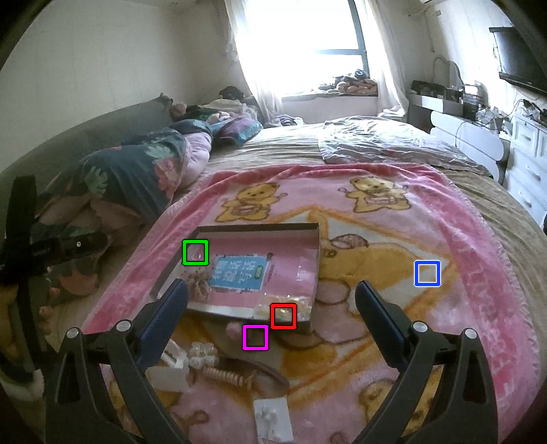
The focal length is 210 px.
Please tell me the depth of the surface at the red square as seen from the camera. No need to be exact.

Somewhere near 29 centimetres.

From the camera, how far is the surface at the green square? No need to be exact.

49 centimetres from the camera.

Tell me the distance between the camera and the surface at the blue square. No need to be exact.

Looks like 30 centimetres.

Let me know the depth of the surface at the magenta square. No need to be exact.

Its depth is about 28 centimetres.

